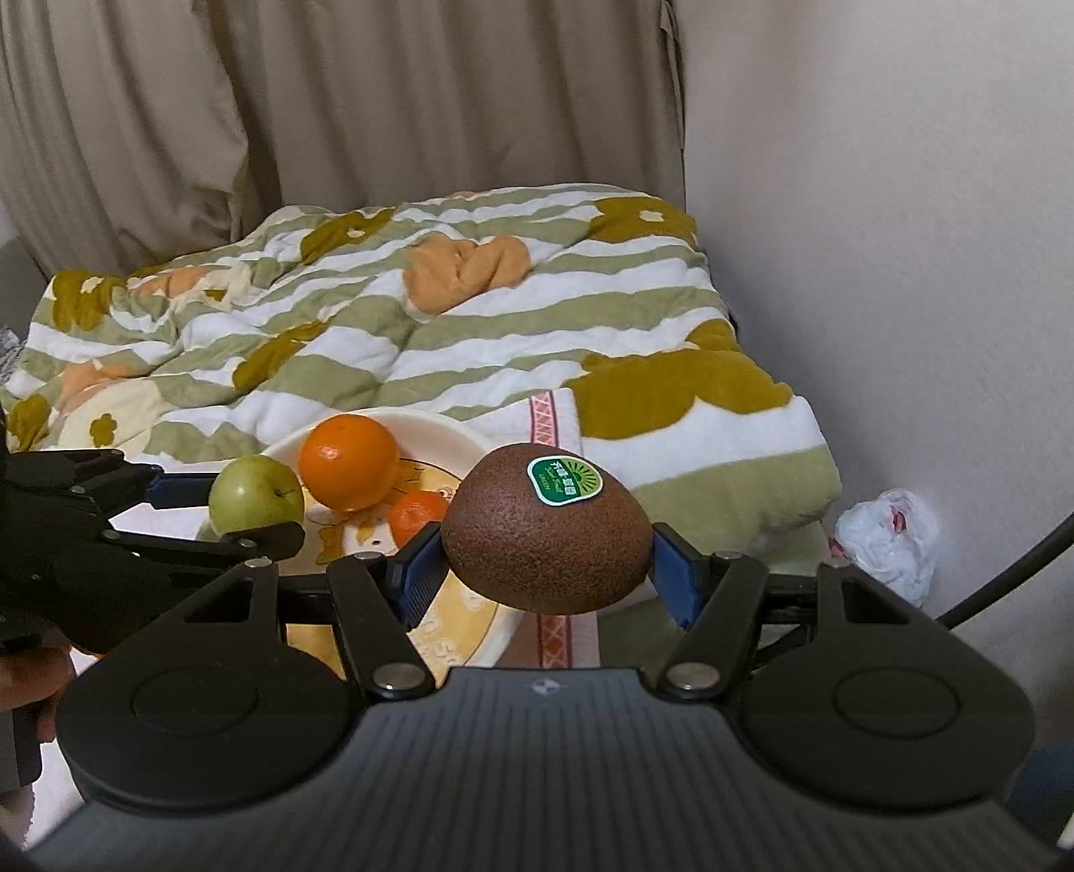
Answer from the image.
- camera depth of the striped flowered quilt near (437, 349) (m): 0.722
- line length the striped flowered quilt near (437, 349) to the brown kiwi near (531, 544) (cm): 63.7
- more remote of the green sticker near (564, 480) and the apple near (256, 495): apple
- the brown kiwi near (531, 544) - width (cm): 5.4
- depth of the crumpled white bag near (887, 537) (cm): 49.0
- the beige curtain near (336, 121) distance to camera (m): 1.089
